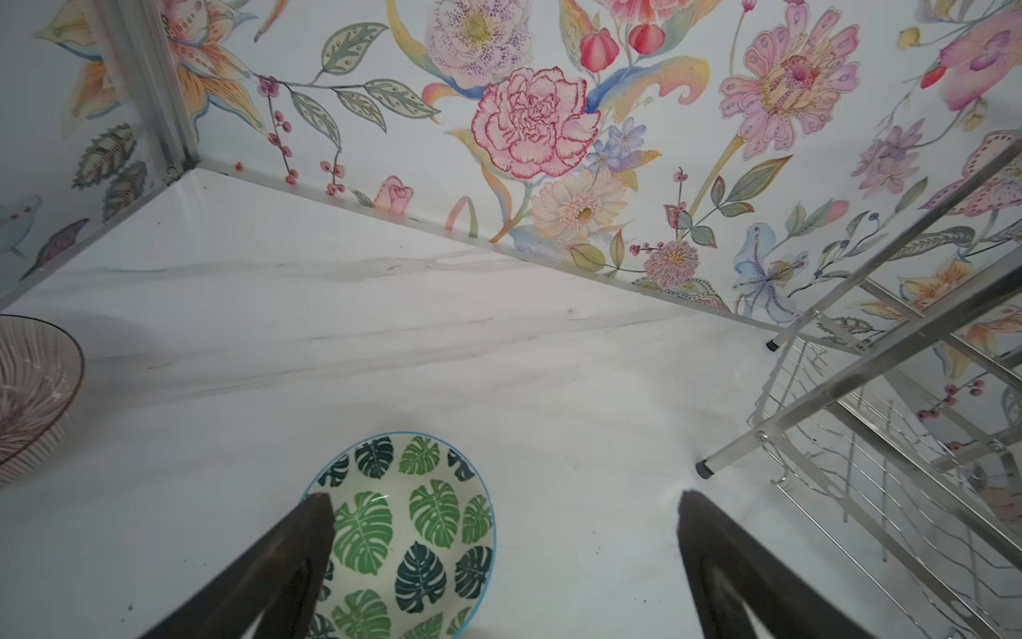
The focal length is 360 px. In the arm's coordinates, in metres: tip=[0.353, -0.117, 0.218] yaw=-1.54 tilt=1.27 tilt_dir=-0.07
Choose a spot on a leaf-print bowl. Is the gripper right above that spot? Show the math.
Leaf-print bowl: at (410, 568)
Going straight down, the gripper lands at: (410, 623)
Offset right in the picture ~ -0.004 m
Offset up in the picture ~ 0.028 m
Picture right, in the arm's axes = (cos(yaw), sin(yaw)) = (cos(-1.54), sin(-1.54)) = (0.031, -1.000)
Picture up, in the arm's axes = (-sin(yaw), cos(yaw)) = (1.000, 0.031)
Move = offset right * picture right + offset up * picture up = -0.004 * (0.031, -1.000) + 0.028 * (1.000, 0.031) = (0.028, 0.005) m
New position = tip + move = (0.353, -0.117) + (0.028, 0.005) = (0.381, -0.112) m
Length of the move = sqrt(0.028**2 + 0.005**2) = 0.028 m
Lined up (within 0.02 m)? 0.028 >= 0.02, so no
